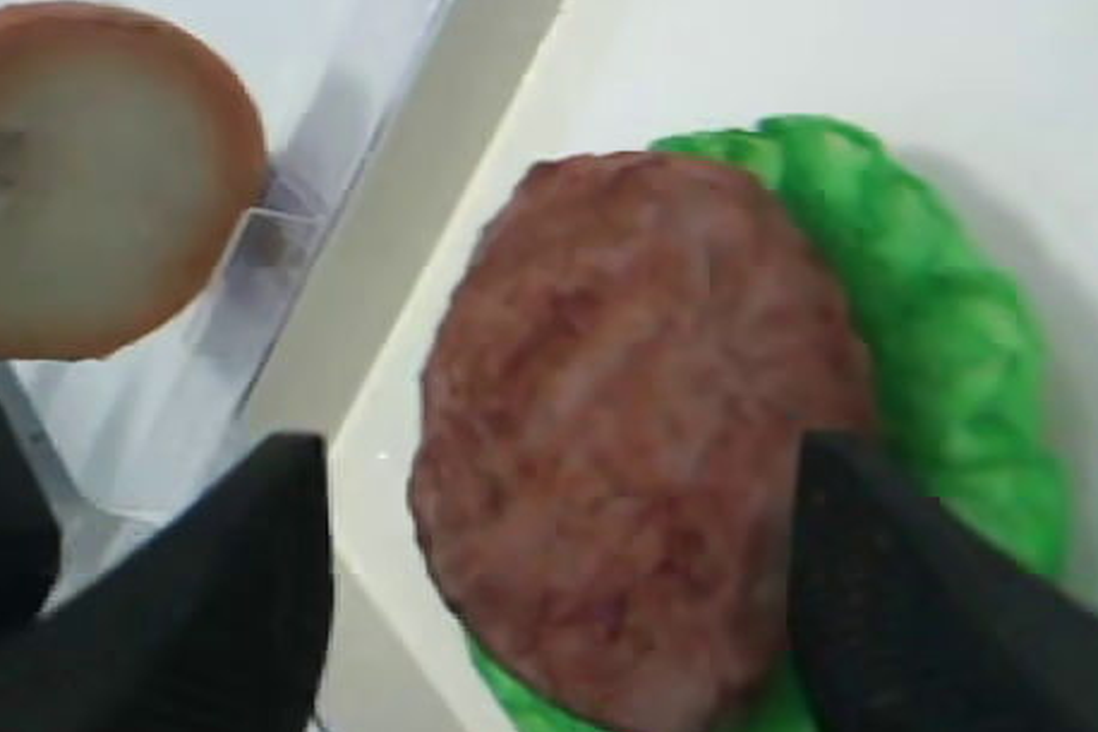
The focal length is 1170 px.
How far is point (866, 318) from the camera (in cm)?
18.1
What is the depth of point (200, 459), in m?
0.338
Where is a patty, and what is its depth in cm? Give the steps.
Location: (643, 342)
Endpoints: (531, 686), (741, 170)
Size in the image = sqrt((741 - 531)**2 + (686 - 170)**2) = 557 px
Actual size ~ 8.6 cm
Depth = focal length * actual size / size in the image = 1170 * 8.6 / 557 = 18.1 cm
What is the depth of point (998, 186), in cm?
19.2
